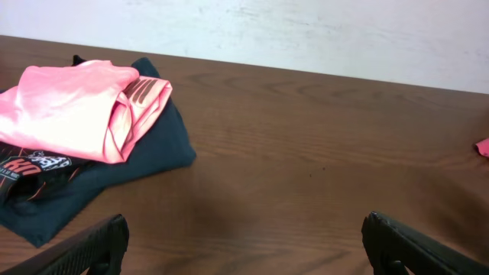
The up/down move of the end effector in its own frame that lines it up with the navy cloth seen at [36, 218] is 0.172 m down.
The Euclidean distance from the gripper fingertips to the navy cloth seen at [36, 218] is 0.378 m.
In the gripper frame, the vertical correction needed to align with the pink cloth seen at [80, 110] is 0.039 m down.
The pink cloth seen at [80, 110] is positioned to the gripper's left.
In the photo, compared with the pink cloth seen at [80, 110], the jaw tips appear lower.
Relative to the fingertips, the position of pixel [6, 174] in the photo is higher.
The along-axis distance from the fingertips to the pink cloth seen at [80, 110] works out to 0.238 m.
